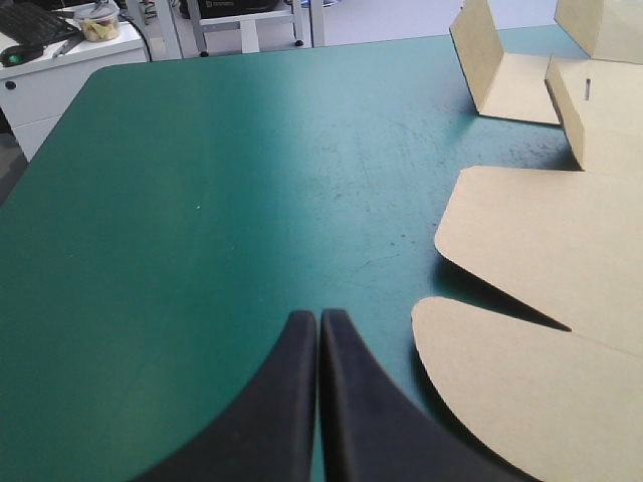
What depth would a depth sensor at the camera report for the spot at pixel (33,304)? A rough figure will do. Approximately 371 millimetres
how about the spot at pixel (420,237), is it farther than 300 millimetres from the camera
True or false? True
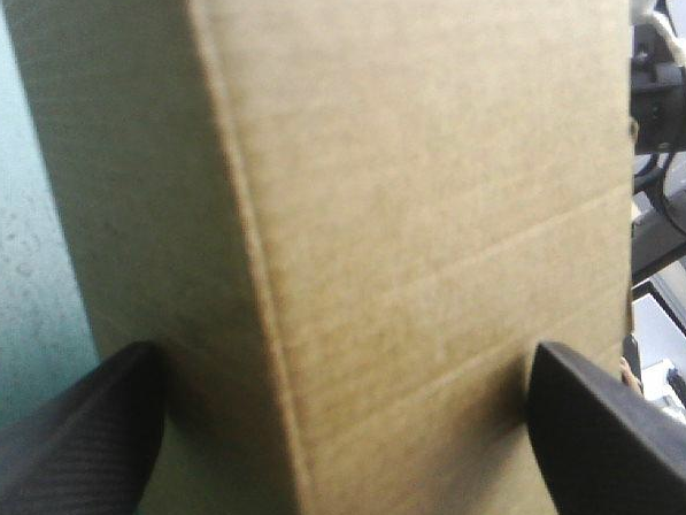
What depth would a depth sensor at the camera report for the spot at pixel (375,287)? A rough figure will do. Approximately 96 millimetres
how about the spot at pixel (194,99), is it farther than 200 millimetres from the camera
True or false? False
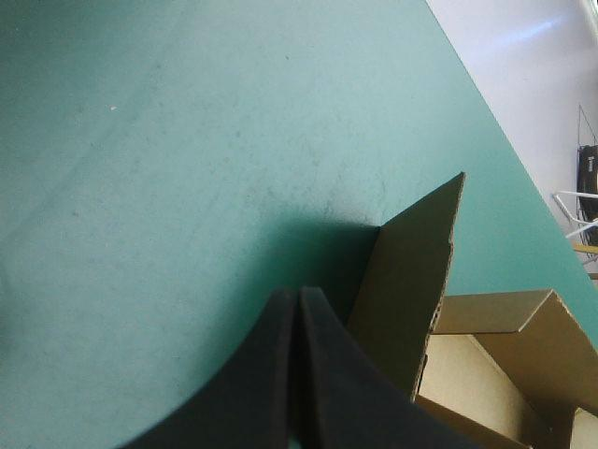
What depth would a depth sensor at the camera report for the spot at pixel (562,259)? A rough figure will do. Approximately 679 millimetres
how about the spot at pixel (391,254), is it farther than 180 millimetres from the camera
True or false? True
